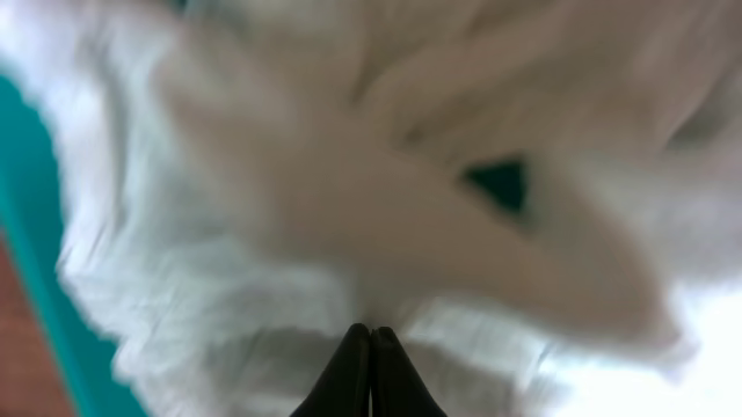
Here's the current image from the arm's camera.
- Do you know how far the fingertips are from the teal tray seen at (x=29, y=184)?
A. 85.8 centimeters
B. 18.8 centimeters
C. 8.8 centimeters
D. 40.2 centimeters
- C.
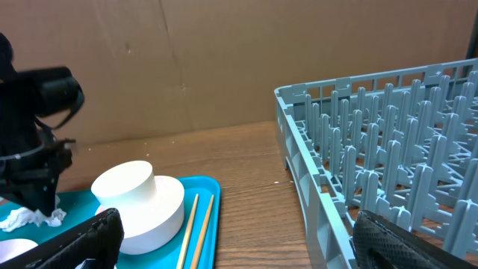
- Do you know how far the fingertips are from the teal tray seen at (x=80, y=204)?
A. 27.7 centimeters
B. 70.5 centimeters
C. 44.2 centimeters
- C.
